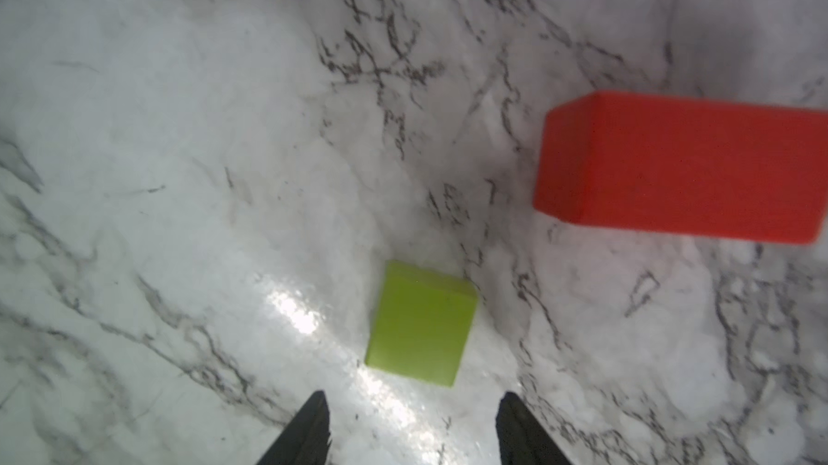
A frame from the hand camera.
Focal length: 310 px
gripper-frame offset to the yellow-green block at (428, 302)? Use millimetres. Use signs: + is right and down and forward.
Answer:
(6, -28, 15)
Give me the depth of the red block at (658, 163). Use millimetres.
Answer:
73
Relative to the gripper's current aim, how far over and up or down is the red block at (658, 163)? Use millimetres. Use signs: + is right and down.
Answer:
(59, -69)
